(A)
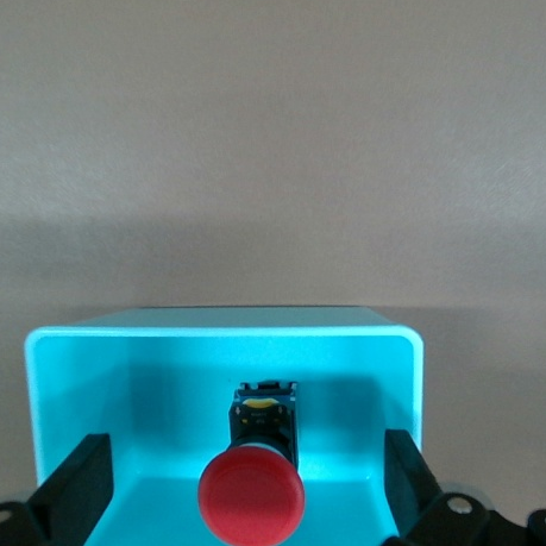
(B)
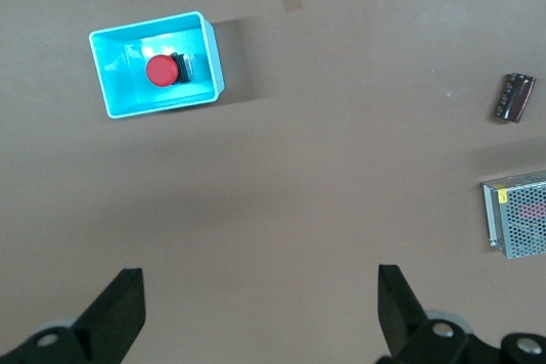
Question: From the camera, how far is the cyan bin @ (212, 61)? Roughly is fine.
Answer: 0.48 m

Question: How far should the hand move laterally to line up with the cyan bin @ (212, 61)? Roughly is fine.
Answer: 0.08 m left

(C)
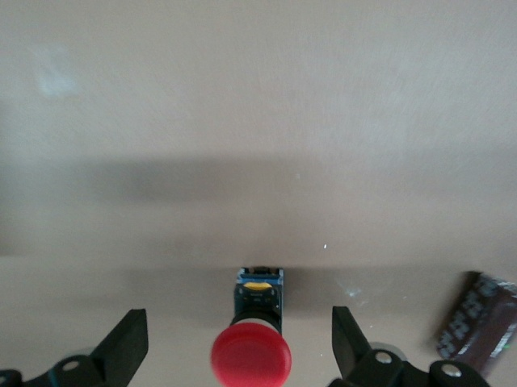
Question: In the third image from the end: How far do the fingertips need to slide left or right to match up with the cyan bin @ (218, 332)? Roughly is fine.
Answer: 0.01 m left

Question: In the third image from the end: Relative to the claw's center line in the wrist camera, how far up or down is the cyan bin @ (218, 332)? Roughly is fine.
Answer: 0.04 m up

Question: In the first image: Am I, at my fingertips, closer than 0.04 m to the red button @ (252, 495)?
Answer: Yes

